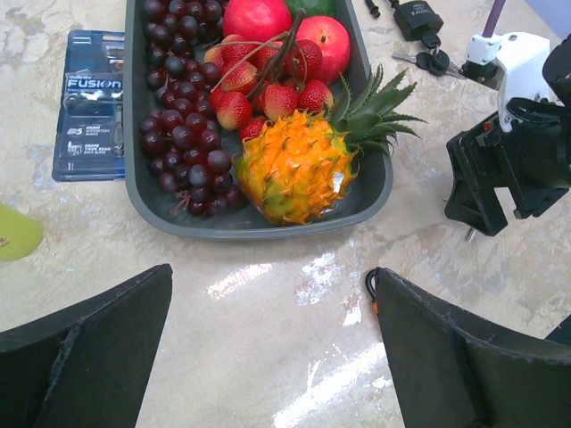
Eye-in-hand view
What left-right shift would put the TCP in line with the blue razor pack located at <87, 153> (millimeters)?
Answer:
Taken left-right from the claw, the blue razor pack located at <87, 153> is located 206 mm left.
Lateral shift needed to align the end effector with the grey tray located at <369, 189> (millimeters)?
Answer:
The side offset from the fingertips to the grey tray located at <369, 189> works out to 94 mm right.
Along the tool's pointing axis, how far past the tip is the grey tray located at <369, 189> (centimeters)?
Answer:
Depth-wise, along the approach, the grey tray located at <369, 189> lies in front of the fingers by 18.9 cm.
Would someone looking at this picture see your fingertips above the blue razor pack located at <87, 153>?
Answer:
No.
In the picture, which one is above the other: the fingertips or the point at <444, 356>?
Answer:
In the picture, the fingertips are above the point at <444, 356>.
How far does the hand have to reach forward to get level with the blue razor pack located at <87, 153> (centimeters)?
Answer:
In the pointing direction, the distance still to close between the jaws and the blue razor pack located at <87, 153> is 21.4 cm.
